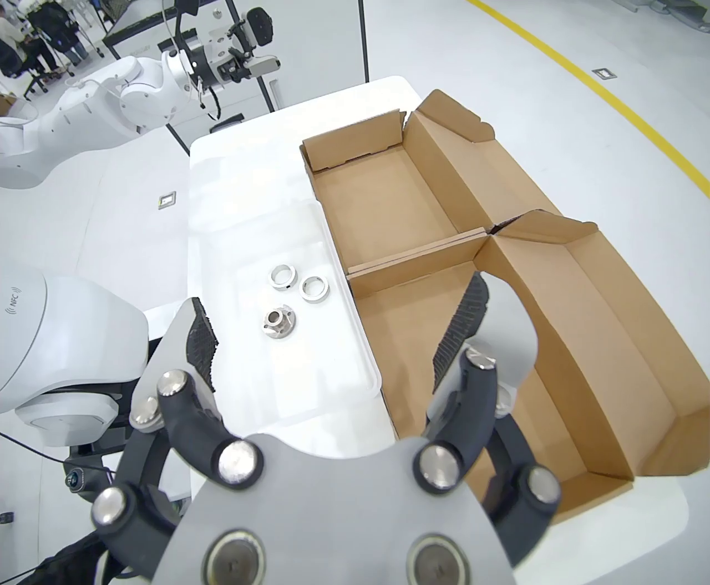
- What's the flanged hub's width (mm)? Roughly is fine.
- 54 mm
